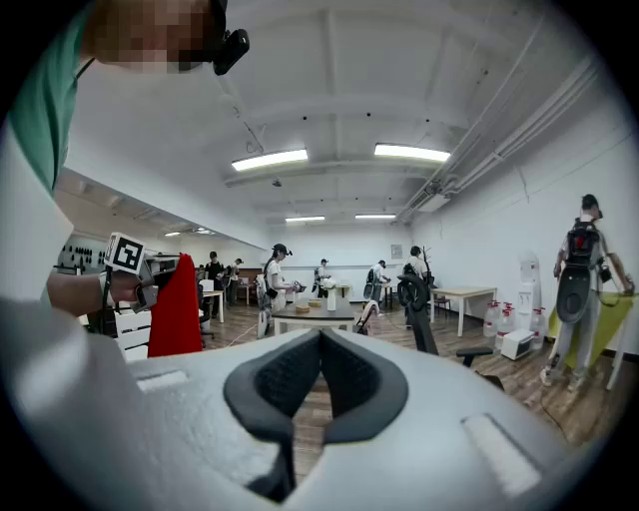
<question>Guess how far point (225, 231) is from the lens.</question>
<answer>That's 3.72 m.</answer>
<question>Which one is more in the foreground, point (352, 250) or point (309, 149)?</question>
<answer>Point (309, 149), by the look of it.</answer>
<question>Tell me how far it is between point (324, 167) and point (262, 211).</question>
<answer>Just about 3.11 m.</answer>
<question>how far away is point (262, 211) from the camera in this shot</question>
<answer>Roughly 5.34 m from the viewpoint.</answer>
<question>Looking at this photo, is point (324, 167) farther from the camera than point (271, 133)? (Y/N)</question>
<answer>Y</answer>
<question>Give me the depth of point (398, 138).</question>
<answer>It's 2.44 m away.</answer>
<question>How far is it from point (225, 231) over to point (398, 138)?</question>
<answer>Approximately 4.78 m.</answer>
